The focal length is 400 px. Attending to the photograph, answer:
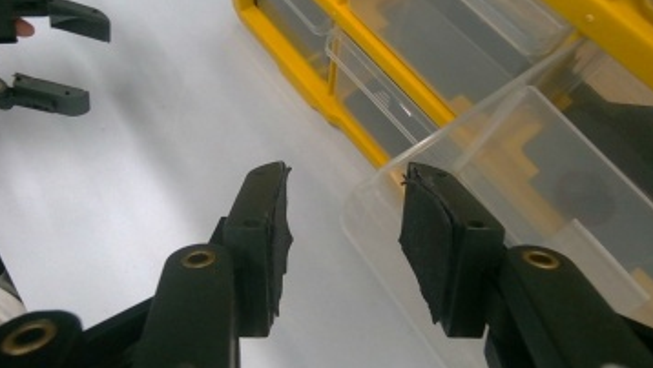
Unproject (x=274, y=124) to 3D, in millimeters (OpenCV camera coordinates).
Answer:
(-46, -52, 347)

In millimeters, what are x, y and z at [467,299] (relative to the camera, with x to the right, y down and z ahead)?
(27, 23, 78)

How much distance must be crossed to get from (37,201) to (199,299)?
1.064ft

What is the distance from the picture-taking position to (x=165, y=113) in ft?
1.13

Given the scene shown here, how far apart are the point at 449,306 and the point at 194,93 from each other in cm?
32.7

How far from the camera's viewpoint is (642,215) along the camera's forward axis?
5.04 inches

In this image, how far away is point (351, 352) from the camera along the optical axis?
28.3 centimetres

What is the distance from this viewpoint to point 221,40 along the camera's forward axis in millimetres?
377

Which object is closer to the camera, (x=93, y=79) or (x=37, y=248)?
(x=37, y=248)

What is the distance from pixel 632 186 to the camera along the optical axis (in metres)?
0.12

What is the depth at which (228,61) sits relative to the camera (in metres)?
0.37

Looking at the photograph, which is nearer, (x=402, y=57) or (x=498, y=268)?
(x=498, y=268)

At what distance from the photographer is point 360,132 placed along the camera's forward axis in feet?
1.05

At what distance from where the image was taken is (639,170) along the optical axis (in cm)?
21.9

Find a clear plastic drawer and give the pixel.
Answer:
(520, 194)

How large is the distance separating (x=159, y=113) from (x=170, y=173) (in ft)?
0.20

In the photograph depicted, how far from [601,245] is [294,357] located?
0.664 feet

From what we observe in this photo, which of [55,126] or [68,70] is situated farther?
[68,70]
